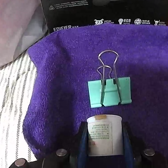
need width of the small white bottle at (104,134)
Answer in m. Digits only.
0.026
So which is further, the small white bottle at (104,134) or the mint green binder clip at (109,92)?
mint green binder clip
If you stretched a string from the small white bottle at (104,134) straight to the mint green binder clip at (109,92), how long would it be (m)? Digits only.
0.046
